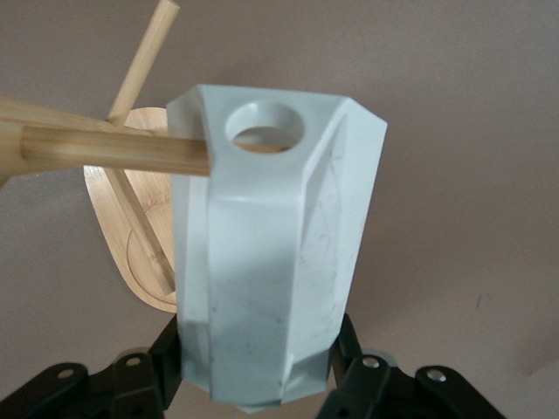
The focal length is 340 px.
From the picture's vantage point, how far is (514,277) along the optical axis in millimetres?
505

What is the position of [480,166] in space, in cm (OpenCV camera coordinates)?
(26.8, -6.3, 45.4)

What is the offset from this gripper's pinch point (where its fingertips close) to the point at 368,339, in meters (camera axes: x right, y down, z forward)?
(0.126, 0.107, 0.290)

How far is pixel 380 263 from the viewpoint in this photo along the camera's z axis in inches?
17.24

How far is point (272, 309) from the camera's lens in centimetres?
9.8

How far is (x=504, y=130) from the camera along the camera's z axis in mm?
453

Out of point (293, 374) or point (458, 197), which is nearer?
point (293, 374)

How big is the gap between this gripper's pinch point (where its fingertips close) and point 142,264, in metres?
0.228

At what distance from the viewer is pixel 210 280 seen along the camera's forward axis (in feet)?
0.306

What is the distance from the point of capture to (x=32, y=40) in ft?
0.979

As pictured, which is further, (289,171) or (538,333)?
(538,333)

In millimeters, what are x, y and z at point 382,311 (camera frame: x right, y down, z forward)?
(134, 131, 452)

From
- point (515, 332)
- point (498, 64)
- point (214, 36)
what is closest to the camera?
point (214, 36)

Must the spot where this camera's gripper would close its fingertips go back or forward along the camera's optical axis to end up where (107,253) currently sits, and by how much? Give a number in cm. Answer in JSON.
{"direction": "forward", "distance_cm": 18.3}

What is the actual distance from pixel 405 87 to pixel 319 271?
1.218 feet

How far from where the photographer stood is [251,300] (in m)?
0.096

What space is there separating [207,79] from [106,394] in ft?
1.008

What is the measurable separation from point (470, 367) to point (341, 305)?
0.521 metres

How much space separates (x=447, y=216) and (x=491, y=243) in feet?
0.303

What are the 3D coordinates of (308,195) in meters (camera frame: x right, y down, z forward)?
(0.007, -0.004, 0.087)

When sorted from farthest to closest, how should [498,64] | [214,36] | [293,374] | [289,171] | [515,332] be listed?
[515,332] > [498,64] > [214,36] > [293,374] > [289,171]

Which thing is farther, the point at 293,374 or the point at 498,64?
the point at 498,64

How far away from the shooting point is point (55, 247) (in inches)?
13.12

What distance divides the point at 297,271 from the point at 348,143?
3.8cm

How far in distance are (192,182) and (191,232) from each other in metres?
0.016

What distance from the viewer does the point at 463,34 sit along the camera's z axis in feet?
1.351

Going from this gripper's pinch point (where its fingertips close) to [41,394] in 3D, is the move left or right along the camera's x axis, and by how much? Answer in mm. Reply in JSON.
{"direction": "left", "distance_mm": 57}
